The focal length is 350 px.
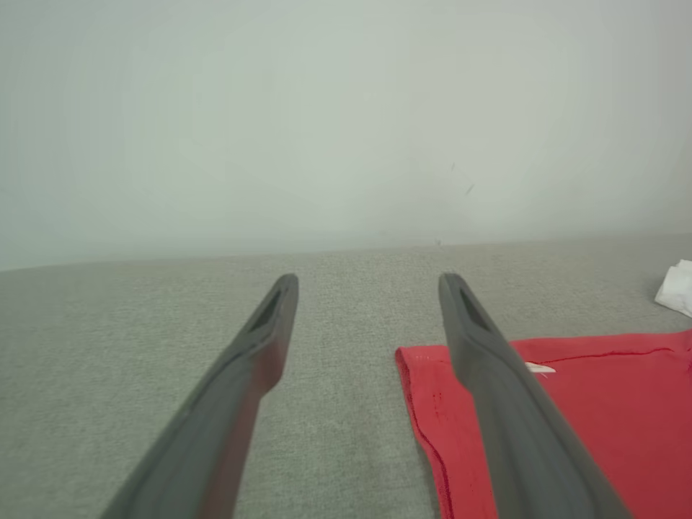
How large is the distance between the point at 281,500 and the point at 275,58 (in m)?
0.40

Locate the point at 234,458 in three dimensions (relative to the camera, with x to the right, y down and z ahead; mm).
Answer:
(-22, 39, 66)

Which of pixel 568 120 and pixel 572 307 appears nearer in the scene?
pixel 572 307

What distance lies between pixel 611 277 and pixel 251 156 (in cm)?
42.6

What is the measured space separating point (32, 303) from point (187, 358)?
0.16 m

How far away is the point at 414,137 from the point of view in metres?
0.45

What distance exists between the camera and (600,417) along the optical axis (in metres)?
0.20

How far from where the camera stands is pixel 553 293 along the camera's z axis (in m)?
0.31

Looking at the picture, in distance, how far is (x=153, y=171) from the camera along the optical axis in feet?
1.39

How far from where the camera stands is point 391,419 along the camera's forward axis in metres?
0.20

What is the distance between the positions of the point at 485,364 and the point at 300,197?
41.7 cm

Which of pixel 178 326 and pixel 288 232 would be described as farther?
pixel 288 232

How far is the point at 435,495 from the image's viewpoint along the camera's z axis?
0.532 feet

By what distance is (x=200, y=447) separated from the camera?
0.193 feet

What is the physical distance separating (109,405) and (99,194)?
12.88 inches

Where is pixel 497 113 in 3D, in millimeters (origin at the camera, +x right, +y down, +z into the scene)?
(195, -190, 445)

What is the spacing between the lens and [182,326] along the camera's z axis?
254mm

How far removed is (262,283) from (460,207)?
33.1 centimetres

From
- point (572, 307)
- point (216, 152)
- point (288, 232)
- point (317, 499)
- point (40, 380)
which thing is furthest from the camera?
point (288, 232)

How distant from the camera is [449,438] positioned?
0.594 ft

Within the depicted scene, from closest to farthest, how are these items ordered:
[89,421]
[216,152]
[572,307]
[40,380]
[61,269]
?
1. [89,421]
2. [40,380]
3. [572,307]
4. [61,269]
5. [216,152]

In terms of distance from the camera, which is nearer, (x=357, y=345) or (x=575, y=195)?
(x=357, y=345)

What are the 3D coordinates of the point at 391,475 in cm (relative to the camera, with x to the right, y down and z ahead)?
(2.3, 11.0, 16.9)
